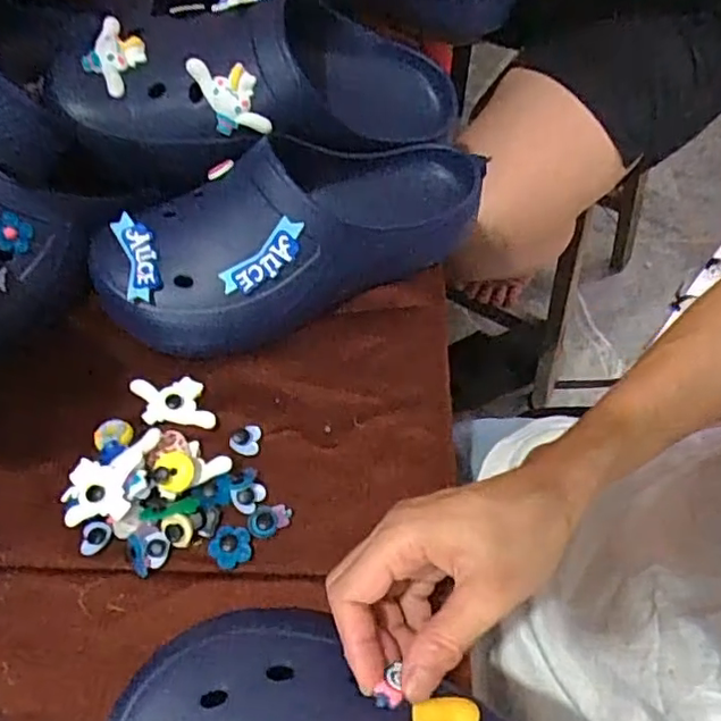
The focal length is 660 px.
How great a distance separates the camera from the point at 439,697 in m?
0.281

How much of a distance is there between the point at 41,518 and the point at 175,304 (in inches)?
6.15

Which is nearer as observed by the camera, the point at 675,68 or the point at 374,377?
the point at 374,377

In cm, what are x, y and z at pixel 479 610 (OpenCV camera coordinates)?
(5.2, 10.9, 28.1)

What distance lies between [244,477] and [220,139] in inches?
8.93

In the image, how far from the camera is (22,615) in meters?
0.374

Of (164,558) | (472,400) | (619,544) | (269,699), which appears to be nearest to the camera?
(269,699)

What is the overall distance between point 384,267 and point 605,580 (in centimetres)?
26.2

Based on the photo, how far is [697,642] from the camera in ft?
1.187

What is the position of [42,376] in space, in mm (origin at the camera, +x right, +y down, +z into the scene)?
(-223, 12, 460)

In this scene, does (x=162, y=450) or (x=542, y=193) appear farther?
(x=542, y=193)

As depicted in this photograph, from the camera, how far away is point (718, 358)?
0.358 metres

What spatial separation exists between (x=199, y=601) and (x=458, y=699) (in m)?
0.163

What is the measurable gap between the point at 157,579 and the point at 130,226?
0.744 feet

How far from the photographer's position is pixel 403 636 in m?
0.311

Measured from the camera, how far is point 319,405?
0.440 metres

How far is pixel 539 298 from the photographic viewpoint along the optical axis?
1033 mm

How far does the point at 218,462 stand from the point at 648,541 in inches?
11.13

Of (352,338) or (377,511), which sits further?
(352,338)

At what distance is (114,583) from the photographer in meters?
0.378

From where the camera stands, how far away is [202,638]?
308 mm

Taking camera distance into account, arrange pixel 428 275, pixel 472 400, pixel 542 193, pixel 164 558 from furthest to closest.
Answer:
pixel 472 400, pixel 542 193, pixel 428 275, pixel 164 558

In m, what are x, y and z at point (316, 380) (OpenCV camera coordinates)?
(-0.030, 0.015, 0.451)
